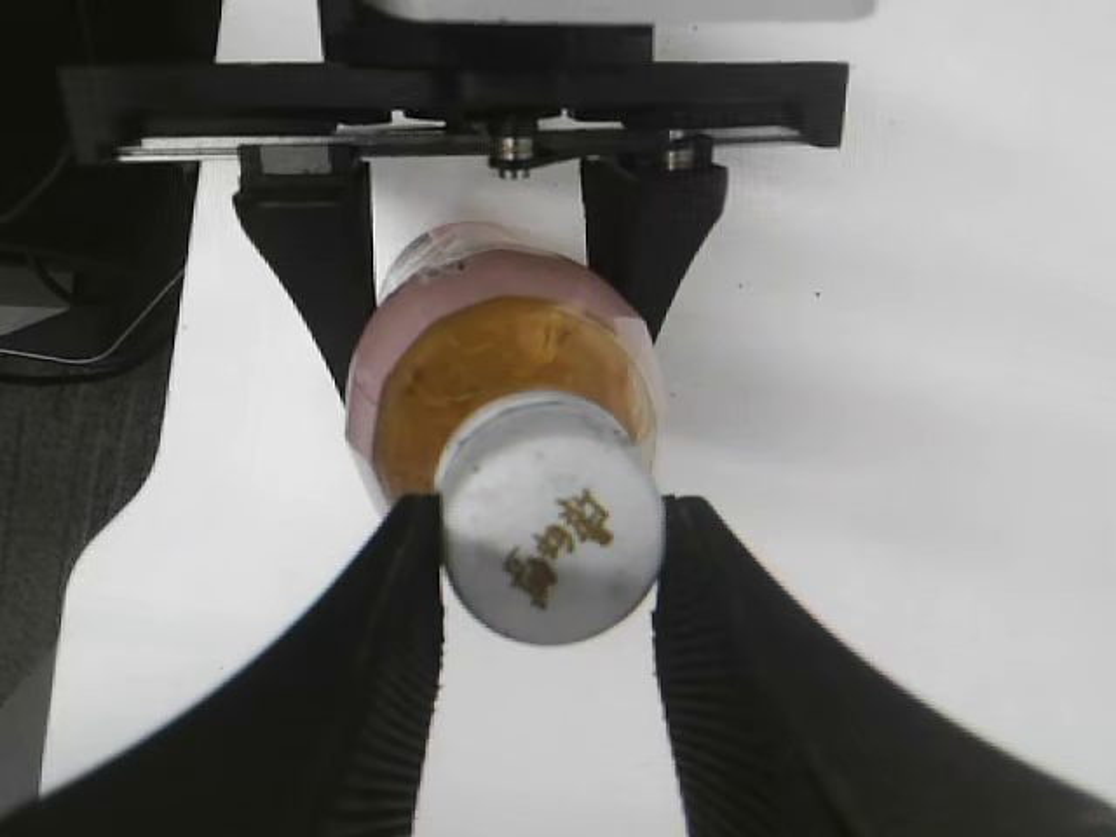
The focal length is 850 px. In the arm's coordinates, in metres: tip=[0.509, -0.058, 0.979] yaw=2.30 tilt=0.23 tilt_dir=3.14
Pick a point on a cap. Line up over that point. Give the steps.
Cap: pixel (550, 546)
Going straight down, the gripper lands at: (553, 566)
Gap right in the picture ≈ -0.003 m
Gap up in the picture ≈ 0.009 m
Picture right, in the arm's axes = (cos(yaw), sin(yaw)) = (cos(2.30), sin(2.30)) = (-0.666, 0.746)
Picture up, in the arm's axes = (-sin(yaw), cos(yaw)) = (-0.746, -0.666)
Move = gap right · picture right + gap up · picture up = -0.003 · (-0.666, 0.746) + 0.009 · (-0.746, -0.666) = (-0.005, -0.008) m
Target = tip + move = (0.509, -0.058) + (-0.005, -0.008) = (0.504, -0.066) m
Length of the move = √((-0.005)² + (-0.008)²) = 0.009 m
Lined up already (within 0.02 m)? 0.009 < 0.02, so yes
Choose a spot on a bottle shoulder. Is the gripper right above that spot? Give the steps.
Bottle shoulder: pixel (508, 374)
Going straight down, the gripper lands at: (553, 566)
Gap right in the picture ≈ -0.003 m
Gap up in the picture ≈ 0.023 m
Picture right, in the arm's axes = (cos(yaw), sin(yaw)) = (cos(2.30), sin(2.30)) = (-0.666, 0.746)
Picture up, in the arm's axes = (-sin(yaw), cos(yaw)) = (-0.746, -0.666)
Move = gap right · picture right + gap up · picture up = -0.003 · (-0.666, 0.746) + 0.023 · (-0.746, -0.666) = (-0.015, -0.018) m
Target = tip + move = (0.509, -0.058) + (-0.015, -0.018) = (0.494, -0.076) m
Length of the move = √((-0.015)² + (-0.018)²) = 0.023 m
Lined up (within 0.02 m)? 0.023 ≥ 0.02, so no
